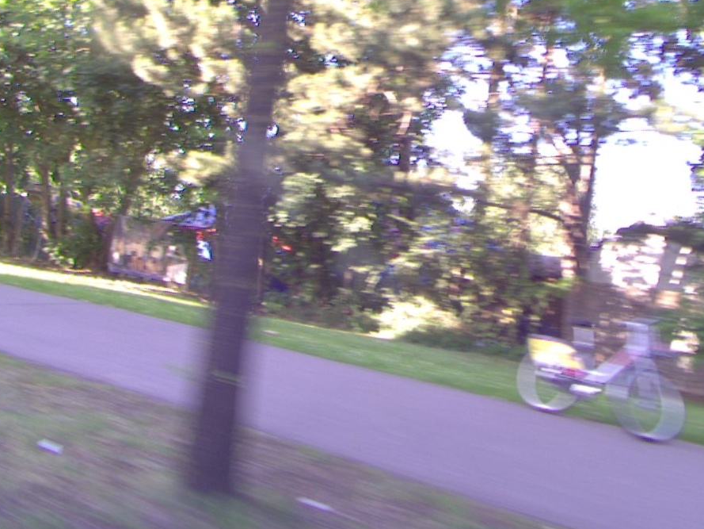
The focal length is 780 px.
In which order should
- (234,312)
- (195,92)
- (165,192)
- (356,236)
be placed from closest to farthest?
(234,312), (195,92), (356,236), (165,192)

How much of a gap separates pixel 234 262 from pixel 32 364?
420 centimetres

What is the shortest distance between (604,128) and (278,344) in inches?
224

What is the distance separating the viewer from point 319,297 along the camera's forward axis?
19560mm

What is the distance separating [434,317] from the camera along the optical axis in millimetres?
17425

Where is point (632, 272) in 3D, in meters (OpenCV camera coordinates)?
(6.59, 0.17, 17.71)

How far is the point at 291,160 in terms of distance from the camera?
1492 centimetres

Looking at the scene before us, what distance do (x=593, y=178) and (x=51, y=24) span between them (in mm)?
12394

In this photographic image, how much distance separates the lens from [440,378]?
28.3 ft

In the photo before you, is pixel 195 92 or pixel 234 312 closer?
pixel 234 312

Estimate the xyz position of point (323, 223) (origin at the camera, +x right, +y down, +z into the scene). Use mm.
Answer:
(-643, -978, 19521)

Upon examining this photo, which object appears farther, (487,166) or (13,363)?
(487,166)

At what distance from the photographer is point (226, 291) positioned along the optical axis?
12.5 ft

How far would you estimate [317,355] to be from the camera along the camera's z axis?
951 centimetres

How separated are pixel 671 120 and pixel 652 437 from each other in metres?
5.40

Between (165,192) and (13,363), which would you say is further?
(165,192)

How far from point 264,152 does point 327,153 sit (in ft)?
36.2

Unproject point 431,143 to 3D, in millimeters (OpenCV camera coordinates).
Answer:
(1863, -2647, 17771)

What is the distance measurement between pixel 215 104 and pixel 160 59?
2994mm

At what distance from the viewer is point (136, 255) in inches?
949

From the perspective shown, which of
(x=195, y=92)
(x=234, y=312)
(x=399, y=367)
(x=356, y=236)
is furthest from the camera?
(x=356, y=236)

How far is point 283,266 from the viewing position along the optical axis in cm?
1962

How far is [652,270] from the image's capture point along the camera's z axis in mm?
17451
